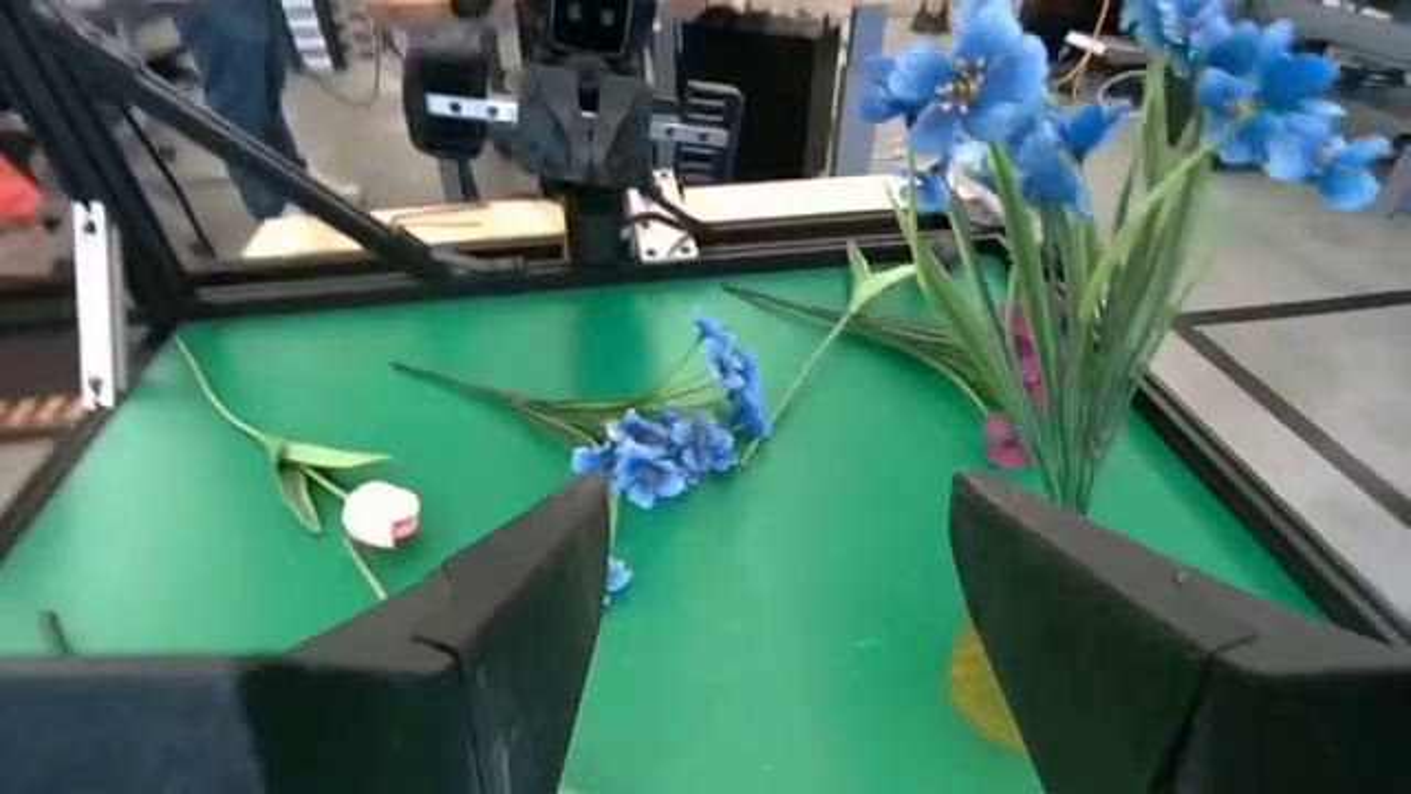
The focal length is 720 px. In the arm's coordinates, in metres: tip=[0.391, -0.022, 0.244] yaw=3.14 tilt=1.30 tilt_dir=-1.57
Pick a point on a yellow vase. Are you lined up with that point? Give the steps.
Yellow vase: pixel (977, 695)
Going straight down, the gripper lands: below the picture
Error right in the picture ≈ 0.112 m
Error up in the picture ≈ 0.101 m
Picture right, in the arm's axes = (cos(yaw), sin(yaw)) = (cos(3.14), sin(3.14)) = (-1.000, 0.002)
Picture up, in the arm's axes = (-sin(yaw), cos(yaw)) = (-0.002, -1.000)
Move = error right × picture right + error up × picture up = 0.112 × (-1.000, 0.002) + 0.101 × (-0.002, -1.000) = (-0.112, -0.101) m
Goal = tip + move = (0.391, -0.022) + (-0.112, -0.101) = (0.279, -0.123) m
Length of the move = √((-0.112)² + (-0.101)²) = 0.151 m
Lined up (within 0.02 m)? 0.151 ≥ 0.02, so no
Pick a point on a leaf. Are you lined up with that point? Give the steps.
Leaf: pixel (300, 453)
Going straight down, the gripper lands: below the picture
Error right in the picture ≈ -0.266 m
Error up in the picture ≈ 0.262 m
Picture right, in the arm's axes = (cos(yaw), sin(yaw)) = (cos(3.14), sin(3.14)) = (-1.000, 0.002)
Picture up, in the arm's axes = (-sin(yaw), cos(yaw)) = (-0.002, -1.000)
Move = error right × picture right + error up × picture up = -0.266 × (-1.000, 0.002) + 0.262 × (-0.002, -1.000) = (0.265, -0.263) m
Goal = tip + move = (0.391, -0.022) + (0.265, -0.263) = (0.656, -0.285) m
Length of the move = √(0.265² + (-0.263)²) = 0.373 m
Lined up (within 0.02 m)? 0.373 ≥ 0.02, so no
